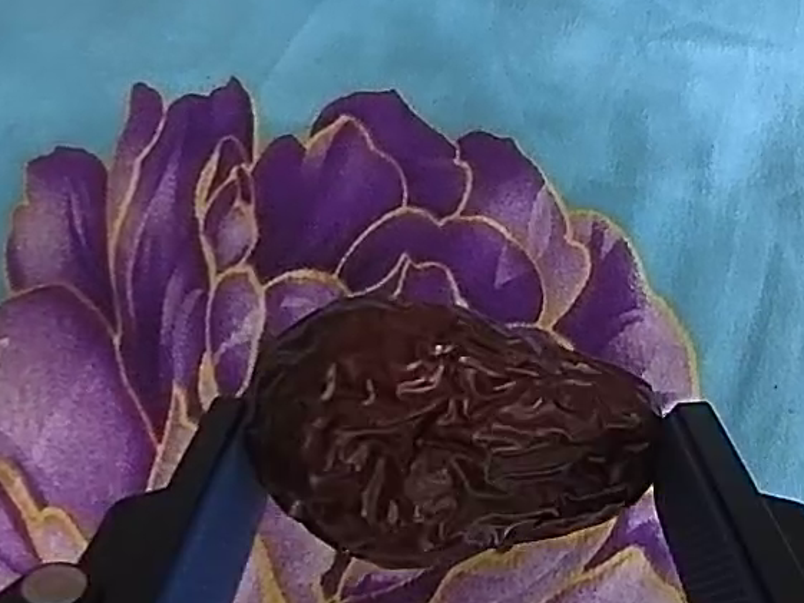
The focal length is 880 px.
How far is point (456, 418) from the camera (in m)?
0.10
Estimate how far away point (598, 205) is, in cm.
20.5
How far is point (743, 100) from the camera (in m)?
0.23
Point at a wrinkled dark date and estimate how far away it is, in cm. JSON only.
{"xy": [416, 433], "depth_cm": 10.3}
